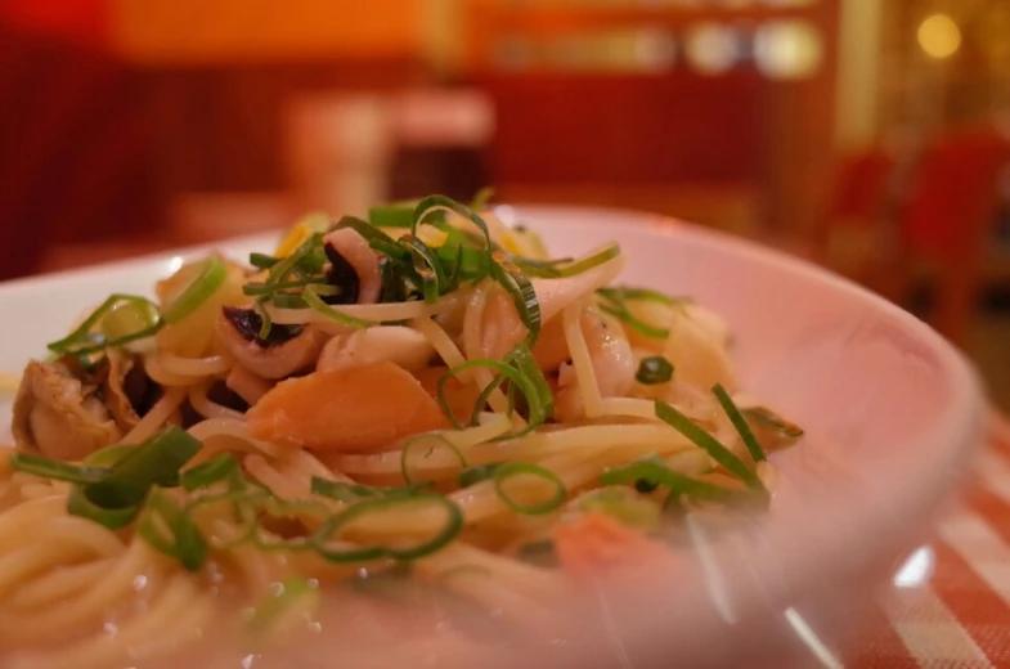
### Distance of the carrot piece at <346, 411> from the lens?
29.3 cm

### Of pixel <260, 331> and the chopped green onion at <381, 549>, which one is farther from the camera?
Pixel <260, 331>

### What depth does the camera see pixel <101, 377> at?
33.0 cm

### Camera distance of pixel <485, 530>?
27.7 cm

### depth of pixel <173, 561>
26.8 cm

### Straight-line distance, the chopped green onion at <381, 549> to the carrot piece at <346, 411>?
4.7 cm

